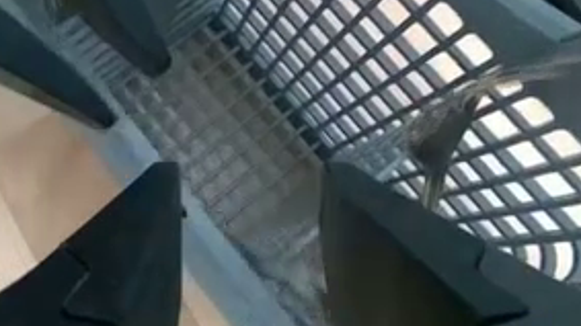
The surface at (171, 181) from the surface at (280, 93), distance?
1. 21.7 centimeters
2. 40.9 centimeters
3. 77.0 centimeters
1
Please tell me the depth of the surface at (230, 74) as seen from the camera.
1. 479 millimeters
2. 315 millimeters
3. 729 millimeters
2
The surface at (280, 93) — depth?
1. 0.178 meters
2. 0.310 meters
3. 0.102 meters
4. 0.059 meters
2
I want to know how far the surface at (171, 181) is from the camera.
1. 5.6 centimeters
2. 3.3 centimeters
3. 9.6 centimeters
3
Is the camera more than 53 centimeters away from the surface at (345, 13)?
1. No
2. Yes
1
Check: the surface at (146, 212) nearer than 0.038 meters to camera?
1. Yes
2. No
2
